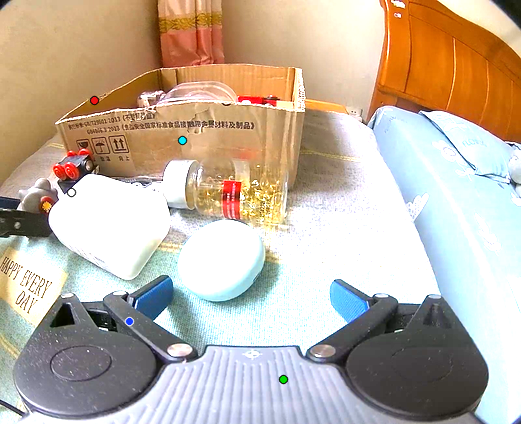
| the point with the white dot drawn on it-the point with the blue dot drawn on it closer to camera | the point with the blue dot drawn on it |
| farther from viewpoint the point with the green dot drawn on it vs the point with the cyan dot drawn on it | the point with the cyan dot drawn on it |
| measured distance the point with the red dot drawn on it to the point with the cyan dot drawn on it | 171 mm |
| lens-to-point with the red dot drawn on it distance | 226 mm |
